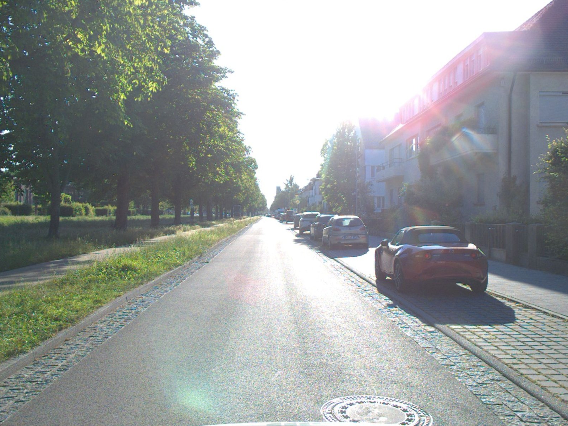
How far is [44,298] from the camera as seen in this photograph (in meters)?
9.91

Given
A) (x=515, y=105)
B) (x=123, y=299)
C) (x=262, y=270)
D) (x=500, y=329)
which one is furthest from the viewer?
(x=515, y=105)

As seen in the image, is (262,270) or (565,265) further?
(262,270)

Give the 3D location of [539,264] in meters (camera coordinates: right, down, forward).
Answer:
(6.52, 1.26, 14.69)

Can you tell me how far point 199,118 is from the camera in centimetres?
2871

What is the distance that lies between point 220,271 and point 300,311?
7.07 m

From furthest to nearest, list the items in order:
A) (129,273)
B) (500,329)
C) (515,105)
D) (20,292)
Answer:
(515,105)
(129,273)
(20,292)
(500,329)

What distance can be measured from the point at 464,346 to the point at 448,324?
3.91 ft

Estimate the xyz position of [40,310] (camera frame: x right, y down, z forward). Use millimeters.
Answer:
(-3508, 1335, 8255)

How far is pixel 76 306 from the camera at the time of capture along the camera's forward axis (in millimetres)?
8890

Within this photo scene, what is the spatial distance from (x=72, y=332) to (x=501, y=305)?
6.71m

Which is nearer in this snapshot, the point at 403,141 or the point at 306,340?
the point at 306,340

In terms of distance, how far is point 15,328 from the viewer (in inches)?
284

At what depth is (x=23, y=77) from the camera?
17.8 m

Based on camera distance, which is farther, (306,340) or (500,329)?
(500,329)

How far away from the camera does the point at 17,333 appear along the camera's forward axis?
22.9ft

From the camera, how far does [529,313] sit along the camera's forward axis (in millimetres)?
8735

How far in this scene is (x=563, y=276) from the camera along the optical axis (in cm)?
1280

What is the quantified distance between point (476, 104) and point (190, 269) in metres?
17.4

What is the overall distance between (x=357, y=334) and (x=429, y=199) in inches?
792

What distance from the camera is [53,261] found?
16.3 meters

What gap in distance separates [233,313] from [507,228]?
1065 centimetres

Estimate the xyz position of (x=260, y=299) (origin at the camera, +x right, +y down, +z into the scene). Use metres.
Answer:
(-0.41, 1.46, 10.17)
